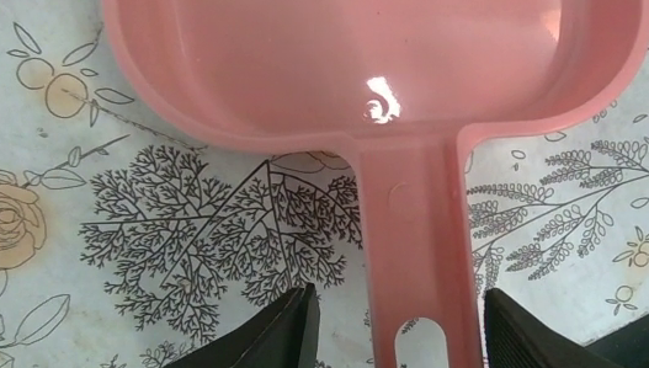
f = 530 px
Query: How far is it from point (240, 115) over to point (553, 120) (cm)?
Result: 8.8 centimeters
Query: How far is it from point (407, 364) over to point (179, 37) (cm)?
Result: 12.0 centimeters
Query: How far is it from point (370, 180) over to point (155, 275) (cm)?
Result: 8.0 centimeters
Query: Give me the depth of point (407, 364). Report lengths in cm.
Result: 16.4 centimeters
Query: Guess how far point (553, 120) is from the lens. Report lengths in cm.
Result: 12.7 centimeters
Query: I'd like the distance from the camera to point (155, 275). Report lengths in cm.
Result: 16.6 centimeters
Query: distance from camera to point (240, 115) (cm)?
Result: 16.1 centimeters
